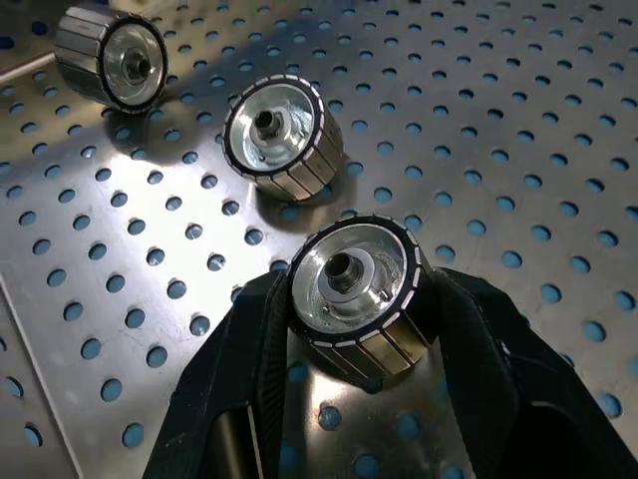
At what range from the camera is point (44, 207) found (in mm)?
142

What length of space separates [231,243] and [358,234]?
0.145 feet

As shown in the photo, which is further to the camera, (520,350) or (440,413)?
(440,413)

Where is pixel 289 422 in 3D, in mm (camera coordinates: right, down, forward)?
(-7, 48, 103)

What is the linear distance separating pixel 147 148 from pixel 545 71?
16.7cm

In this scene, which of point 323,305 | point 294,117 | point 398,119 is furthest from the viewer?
point 398,119

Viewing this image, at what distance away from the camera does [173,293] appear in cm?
12.3

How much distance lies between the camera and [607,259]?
121 millimetres

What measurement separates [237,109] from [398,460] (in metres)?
0.112

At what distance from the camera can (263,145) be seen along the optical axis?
0.122 metres

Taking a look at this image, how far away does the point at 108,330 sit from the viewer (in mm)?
118

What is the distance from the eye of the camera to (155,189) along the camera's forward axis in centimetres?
14.3

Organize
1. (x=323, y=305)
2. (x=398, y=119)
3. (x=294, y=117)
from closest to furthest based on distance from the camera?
(x=323, y=305) < (x=294, y=117) < (x=398, y=119)

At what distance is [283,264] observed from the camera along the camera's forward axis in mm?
127

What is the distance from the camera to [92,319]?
0.393ft

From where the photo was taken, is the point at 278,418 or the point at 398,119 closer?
the point at 278,418

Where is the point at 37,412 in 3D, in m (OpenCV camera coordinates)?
(-0.077, 0.048, 0.108)

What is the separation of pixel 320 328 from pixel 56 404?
0.079 metres

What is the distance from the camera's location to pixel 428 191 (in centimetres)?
13.5

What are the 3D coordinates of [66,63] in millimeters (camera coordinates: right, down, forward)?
(-89, -63, 138)

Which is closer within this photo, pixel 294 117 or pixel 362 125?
pixel 294 117

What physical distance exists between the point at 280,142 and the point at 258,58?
7.8 cm

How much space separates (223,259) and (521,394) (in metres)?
0.093
